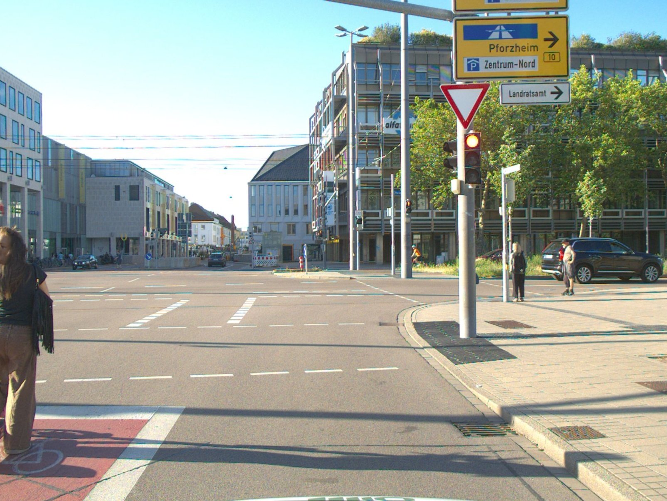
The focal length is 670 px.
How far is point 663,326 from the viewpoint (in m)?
11.9

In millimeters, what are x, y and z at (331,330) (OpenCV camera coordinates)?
(-46, 1387, 12272)

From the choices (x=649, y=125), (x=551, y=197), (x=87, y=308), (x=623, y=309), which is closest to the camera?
(x=623, y=309)

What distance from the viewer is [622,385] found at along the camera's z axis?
7157mm

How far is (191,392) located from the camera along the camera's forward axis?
7.09 metres

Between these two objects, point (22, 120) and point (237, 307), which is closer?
point (237, 307)

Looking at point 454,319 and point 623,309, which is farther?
point 623,309

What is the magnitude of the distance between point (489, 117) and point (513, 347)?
162 feet

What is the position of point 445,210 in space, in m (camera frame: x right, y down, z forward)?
(11.05, -3.82, 66.86)

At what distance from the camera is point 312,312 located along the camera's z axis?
1558 centimetres

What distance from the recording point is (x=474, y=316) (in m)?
14.4

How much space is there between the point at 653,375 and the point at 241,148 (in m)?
31.2

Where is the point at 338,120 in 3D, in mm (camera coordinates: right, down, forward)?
(541, -13469, 73386)

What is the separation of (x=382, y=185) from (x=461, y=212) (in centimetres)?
884

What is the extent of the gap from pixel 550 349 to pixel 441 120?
48.2 m

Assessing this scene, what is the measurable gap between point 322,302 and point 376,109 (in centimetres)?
5106

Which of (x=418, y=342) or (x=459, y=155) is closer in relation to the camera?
(x=418, y=342)

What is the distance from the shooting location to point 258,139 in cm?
3416

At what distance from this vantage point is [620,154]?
178ft

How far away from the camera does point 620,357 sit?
8.84 meters

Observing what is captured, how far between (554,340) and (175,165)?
28890 millimetres

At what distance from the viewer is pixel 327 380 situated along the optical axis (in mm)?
7694

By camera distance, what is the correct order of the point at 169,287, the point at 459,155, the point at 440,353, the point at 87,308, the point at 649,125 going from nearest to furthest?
the point at 440,353, the point at 87,308, the point at 169,287, the point at 459,155, the point at 649,125
